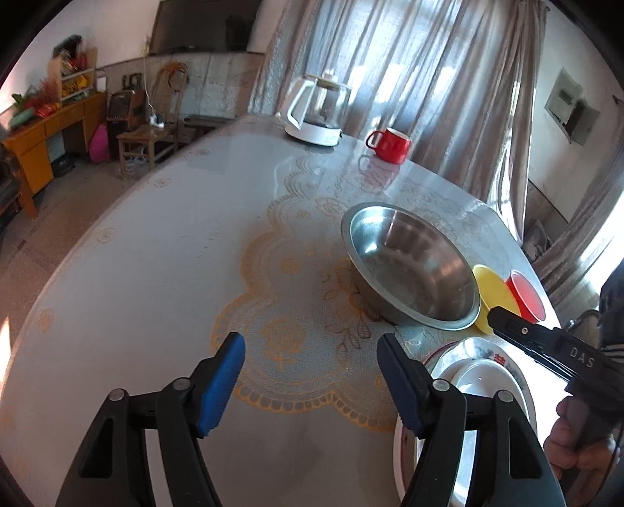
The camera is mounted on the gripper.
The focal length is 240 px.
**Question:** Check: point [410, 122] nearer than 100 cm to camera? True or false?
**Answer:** false

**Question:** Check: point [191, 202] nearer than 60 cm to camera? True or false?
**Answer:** true

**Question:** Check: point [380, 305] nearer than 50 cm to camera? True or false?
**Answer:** true

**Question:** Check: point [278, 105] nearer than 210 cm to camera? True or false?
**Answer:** true

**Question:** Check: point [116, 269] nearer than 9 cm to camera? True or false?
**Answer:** false

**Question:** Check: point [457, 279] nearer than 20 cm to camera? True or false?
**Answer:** false

